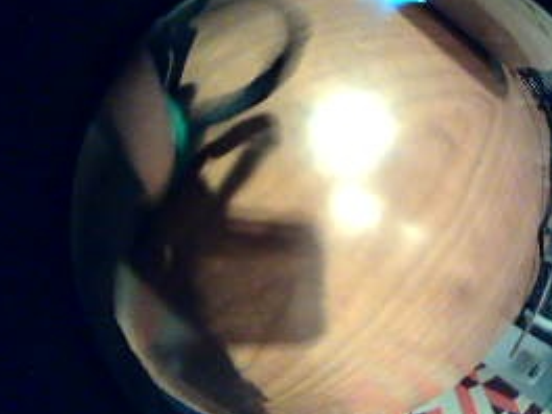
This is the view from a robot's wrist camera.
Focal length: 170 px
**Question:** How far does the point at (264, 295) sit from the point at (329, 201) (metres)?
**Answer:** 0.049 m

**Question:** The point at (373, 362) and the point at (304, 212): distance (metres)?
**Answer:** 0.091 m

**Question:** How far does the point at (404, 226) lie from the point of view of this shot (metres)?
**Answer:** 0.058 m

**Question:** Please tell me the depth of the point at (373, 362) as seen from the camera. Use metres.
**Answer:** 0.056 m

